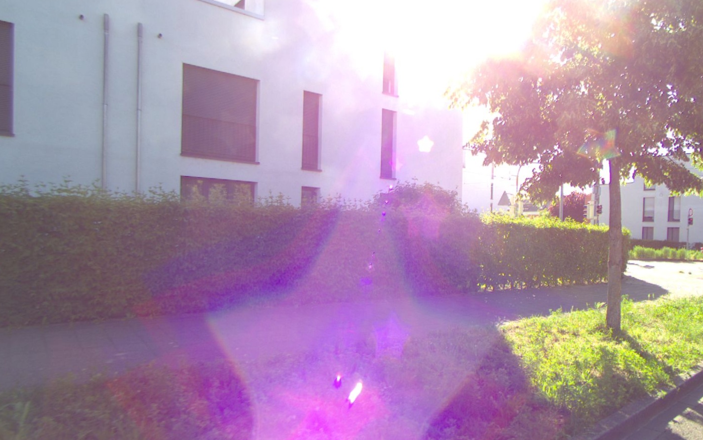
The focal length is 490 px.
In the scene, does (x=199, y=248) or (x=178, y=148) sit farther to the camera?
(x=178, y=148)

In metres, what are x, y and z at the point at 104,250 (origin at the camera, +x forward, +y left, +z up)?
(6.55, 3.19, -0.38)

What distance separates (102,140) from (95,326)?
7350 mm

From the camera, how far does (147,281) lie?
22.6 feet

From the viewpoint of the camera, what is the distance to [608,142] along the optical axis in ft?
19.5

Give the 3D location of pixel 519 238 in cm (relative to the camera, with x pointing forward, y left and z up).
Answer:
(1117, -388, -41)

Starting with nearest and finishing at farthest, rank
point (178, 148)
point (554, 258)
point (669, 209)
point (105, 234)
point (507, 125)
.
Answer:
1. point (507, 125)
2. point (105, 234)
3. point (554, 258)
4. point (178, 148)
5. point (669, 209)

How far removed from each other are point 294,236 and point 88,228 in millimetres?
2911

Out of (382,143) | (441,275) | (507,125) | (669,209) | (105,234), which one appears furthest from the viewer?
(669,209)

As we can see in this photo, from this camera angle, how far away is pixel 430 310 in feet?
26.1

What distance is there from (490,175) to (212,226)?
67.0 meters

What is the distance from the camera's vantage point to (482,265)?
10.5 meters

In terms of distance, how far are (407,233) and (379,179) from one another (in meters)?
7.92

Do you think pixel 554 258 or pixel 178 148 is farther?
pixel 178 148

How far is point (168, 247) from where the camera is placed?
7.02 meters

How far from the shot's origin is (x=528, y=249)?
11.3m

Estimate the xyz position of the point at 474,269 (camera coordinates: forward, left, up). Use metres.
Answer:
(10.35, -2.62, -1.02)

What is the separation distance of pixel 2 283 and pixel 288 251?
12.1 feet

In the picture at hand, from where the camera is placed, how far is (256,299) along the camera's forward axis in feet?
25.3

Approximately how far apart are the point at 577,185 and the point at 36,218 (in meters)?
7.43

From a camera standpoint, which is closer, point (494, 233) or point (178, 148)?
point (494, 233)

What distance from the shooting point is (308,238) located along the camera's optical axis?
26.7 ft

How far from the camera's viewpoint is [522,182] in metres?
7.65
